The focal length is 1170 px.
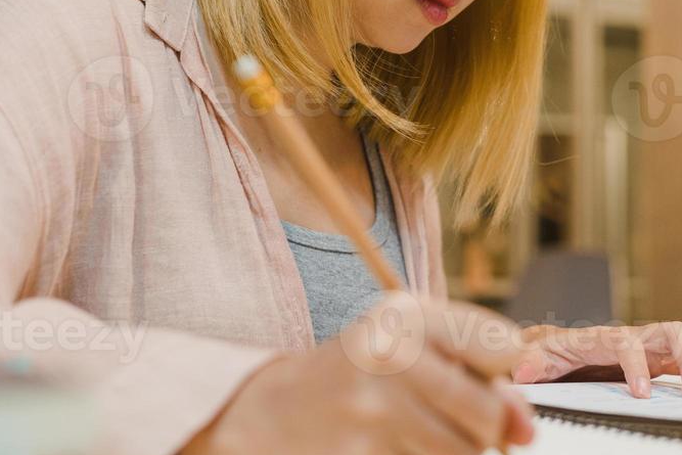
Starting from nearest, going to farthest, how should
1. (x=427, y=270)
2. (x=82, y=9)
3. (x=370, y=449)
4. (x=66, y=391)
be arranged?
(x=66, y=391)
(x=370, y=449)
(x=82, y=9)
(x=427, y=270)

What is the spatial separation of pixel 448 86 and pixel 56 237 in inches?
24.0

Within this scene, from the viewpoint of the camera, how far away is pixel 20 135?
0.81 meters

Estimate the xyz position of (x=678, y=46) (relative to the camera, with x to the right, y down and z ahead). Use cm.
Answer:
(145, -78, 487)

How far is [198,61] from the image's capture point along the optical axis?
1.02 m

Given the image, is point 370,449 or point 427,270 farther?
point 427,270

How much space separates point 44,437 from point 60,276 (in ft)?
2.19

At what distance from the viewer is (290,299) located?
1011 mm

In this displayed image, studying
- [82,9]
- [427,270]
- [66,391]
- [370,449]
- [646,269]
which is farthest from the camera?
[646,269]

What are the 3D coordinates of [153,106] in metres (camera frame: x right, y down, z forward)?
(-0.16, -0.10, 0.99)

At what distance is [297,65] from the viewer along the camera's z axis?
1.11 m

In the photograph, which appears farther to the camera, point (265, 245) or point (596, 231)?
point (596, 231)

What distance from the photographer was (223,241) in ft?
3.28

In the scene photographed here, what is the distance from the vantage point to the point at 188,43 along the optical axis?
3.35 feet

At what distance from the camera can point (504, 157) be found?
1427 mm

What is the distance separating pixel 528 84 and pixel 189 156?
54 cm

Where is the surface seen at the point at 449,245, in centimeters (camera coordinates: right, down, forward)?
(54, 9, 578)

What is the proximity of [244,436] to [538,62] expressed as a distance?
94 cm

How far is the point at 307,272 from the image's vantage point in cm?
111

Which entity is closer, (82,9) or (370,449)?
(370,449)

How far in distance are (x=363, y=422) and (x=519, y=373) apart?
0.60 meters

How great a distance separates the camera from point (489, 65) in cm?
138

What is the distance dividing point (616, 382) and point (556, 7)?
198 inches
